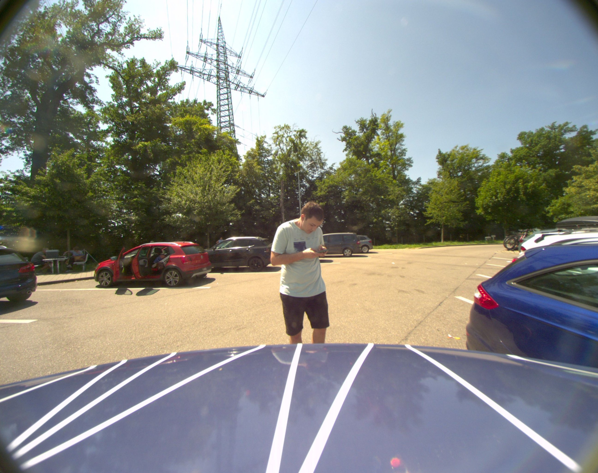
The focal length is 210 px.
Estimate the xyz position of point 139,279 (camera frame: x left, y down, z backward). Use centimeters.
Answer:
(496, 124, -649)

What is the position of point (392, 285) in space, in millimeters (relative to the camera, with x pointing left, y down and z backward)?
(-3040, 1519, -6921)

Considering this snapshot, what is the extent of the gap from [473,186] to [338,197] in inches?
1009

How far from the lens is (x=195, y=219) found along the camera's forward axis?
17106mm

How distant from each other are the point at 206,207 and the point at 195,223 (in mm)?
1542

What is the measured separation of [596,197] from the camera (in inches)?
525

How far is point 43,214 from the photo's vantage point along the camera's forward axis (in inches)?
437

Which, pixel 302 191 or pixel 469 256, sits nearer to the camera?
pixel 469 256

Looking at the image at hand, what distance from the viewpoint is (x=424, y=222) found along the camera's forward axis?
112 feet

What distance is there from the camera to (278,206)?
2790 centimetres

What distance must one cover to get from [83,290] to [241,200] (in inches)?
695

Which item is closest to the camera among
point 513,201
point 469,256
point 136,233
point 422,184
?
point 469,256

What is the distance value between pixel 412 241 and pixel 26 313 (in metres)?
39.6

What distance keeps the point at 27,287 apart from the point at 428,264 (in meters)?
14.8

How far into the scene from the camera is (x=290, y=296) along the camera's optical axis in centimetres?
195

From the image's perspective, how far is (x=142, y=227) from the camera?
19337mm

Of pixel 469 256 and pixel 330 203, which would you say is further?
pixel 330 203

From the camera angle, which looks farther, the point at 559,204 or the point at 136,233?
the point at 559,204

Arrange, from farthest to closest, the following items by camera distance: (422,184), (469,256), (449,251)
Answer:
(422,184)
(449,251)
(469,256)

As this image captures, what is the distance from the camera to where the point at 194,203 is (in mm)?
15836

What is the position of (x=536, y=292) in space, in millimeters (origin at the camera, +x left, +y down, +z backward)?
(-1676, 378, -1486)

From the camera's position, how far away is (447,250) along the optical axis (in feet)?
61.7

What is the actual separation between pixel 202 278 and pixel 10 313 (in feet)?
14.4
